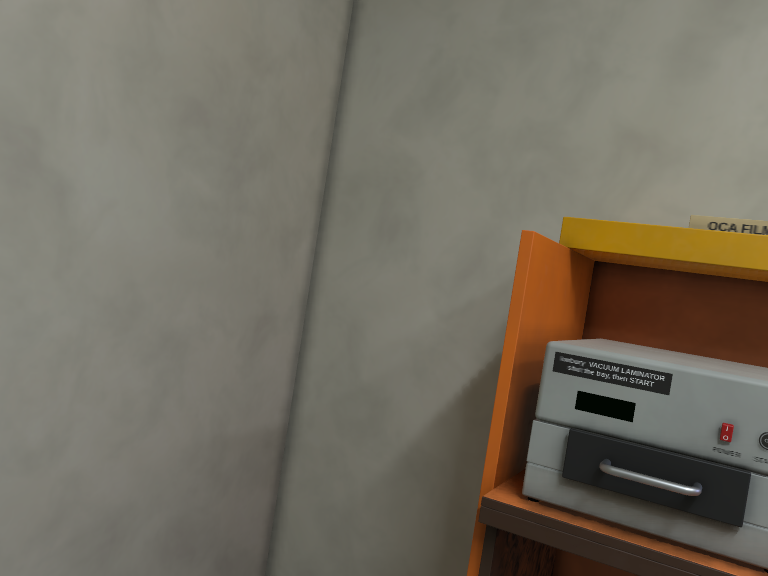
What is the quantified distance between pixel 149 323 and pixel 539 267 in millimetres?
683

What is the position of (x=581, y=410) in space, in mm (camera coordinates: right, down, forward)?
(248, 154, 827)

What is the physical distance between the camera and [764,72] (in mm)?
1151

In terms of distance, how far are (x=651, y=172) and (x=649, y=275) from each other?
0.20 m

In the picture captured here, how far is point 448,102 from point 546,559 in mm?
937

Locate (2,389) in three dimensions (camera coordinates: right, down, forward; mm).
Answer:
(-548, 146, 947)

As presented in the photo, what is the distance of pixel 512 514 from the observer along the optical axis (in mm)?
826

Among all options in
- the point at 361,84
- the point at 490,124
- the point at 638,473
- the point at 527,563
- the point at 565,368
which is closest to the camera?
the point at 638,473

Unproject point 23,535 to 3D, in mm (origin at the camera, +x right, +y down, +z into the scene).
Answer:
(-552, 379, 1010)

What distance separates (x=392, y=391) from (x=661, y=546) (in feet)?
2.49

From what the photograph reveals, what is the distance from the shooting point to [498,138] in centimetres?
137.5

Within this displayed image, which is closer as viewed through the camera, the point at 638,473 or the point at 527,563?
the point at 638,473

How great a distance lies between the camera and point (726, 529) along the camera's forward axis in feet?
2.44

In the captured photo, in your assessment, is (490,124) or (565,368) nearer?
(565,368)

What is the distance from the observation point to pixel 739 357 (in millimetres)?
1126

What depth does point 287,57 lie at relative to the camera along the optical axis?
1.39 m

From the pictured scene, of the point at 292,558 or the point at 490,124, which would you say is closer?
the point at 490,124

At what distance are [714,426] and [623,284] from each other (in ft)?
1.63

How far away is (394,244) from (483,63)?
430 millimetres

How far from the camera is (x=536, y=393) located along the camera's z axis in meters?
1.01

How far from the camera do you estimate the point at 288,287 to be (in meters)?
1.50

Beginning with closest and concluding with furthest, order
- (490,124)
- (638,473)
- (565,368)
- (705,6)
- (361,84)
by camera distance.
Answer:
(638,473), (565,368), (705,6), (490,124), (361,84)

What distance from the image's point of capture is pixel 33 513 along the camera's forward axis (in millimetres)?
1019
